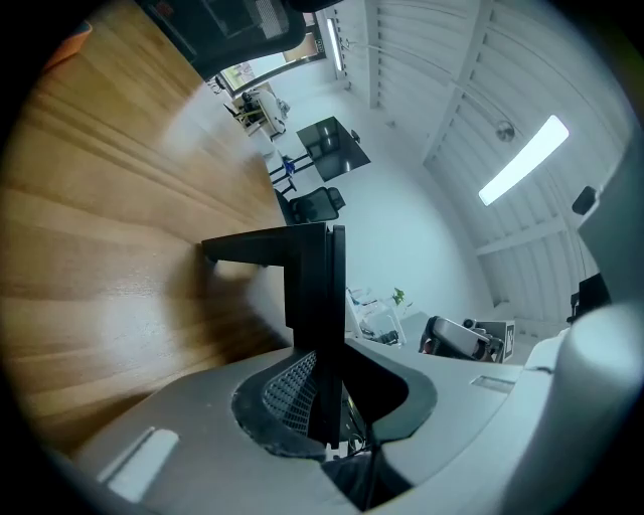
Query: Which is the more faraway one, the handset at (308, 271) or pixel (404, 298)?
Result: Pixel (404, 298).
Query: Which is the more faraway one, pixel (343, 185) or pixel (252, 297)?
Result: Pixel (343, 185).
Query: Which is the more faraway one, pixel (223, 330) or pixel (239, 279)?
Result: Pixel (239, 279).
Query: Which is the more faraway one, pixel (215, 318) or pixel (452, 316)?
Result: Pixel (452, 316).
Query: Checking: how far is the handset at (308, 271) from pixel (343, 185)?
Result: 217 cm.
